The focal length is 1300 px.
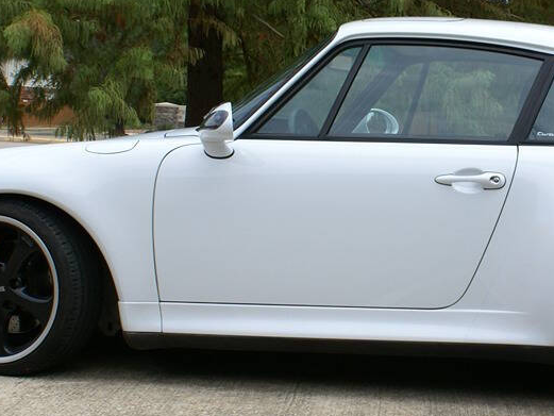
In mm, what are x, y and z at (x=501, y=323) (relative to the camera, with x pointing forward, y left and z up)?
(4532, -788, -409)

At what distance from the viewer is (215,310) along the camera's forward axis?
4.82 m

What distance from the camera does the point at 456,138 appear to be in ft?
15.3

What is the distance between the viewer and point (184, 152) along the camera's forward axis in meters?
4.87

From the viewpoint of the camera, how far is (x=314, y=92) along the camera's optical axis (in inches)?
190

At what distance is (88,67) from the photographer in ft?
32.3

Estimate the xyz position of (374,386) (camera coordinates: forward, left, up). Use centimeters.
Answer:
(504, -38, -69)

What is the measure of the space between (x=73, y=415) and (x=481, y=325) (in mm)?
1432

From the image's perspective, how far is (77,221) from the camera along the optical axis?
495 centimetres

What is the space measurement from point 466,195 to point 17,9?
5804mm

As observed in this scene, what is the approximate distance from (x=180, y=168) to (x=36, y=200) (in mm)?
577

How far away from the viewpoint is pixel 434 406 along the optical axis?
4706 millimetres

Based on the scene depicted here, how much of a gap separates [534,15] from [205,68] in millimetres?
3112

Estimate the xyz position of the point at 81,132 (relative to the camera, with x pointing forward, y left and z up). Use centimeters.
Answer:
(1002, 146, 57)

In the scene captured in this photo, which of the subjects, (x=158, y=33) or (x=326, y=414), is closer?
(x=326, y=414)

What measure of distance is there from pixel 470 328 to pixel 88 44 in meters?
6.06

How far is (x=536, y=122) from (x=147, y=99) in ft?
19.7

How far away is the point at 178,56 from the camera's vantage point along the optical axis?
410 inches

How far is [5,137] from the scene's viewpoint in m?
39.7
